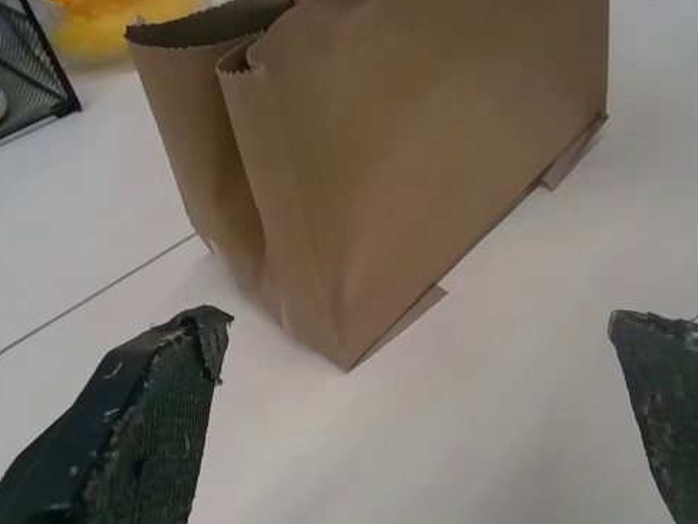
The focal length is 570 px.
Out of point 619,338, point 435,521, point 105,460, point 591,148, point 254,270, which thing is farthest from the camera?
point 591,148

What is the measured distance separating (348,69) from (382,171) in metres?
0.043

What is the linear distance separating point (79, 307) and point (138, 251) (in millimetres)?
42

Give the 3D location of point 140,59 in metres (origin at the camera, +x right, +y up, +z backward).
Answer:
(-0.065, 0.063, -0.180)

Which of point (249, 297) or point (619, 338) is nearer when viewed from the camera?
point (619, 338)

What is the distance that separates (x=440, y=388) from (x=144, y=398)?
15.8 cm

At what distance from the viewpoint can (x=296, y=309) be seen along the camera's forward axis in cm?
21.9

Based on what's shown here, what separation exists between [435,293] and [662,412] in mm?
166

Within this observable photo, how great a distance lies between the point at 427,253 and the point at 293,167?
8.7cm

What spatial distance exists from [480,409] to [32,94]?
0.447 metres

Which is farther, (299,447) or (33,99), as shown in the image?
(33,99)

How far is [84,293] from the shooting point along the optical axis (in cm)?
28.6

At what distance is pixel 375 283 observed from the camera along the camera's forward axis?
0.225 metres

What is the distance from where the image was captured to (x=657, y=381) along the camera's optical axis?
8.4 centimetres

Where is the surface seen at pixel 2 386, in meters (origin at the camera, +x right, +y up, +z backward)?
(-0.152, -0.055, -0.249)

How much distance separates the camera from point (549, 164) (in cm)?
29.0

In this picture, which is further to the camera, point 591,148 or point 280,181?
point 591,148

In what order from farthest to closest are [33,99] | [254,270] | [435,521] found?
[33,99] → [254,270] → [435,521]

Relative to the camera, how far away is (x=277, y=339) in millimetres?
243

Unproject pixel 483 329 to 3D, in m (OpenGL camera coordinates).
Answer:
(0.055, -0.028, -0.230)

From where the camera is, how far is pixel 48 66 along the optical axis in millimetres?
445

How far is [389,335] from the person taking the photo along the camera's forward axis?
9.28 inches

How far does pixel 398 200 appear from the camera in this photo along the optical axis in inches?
8.75
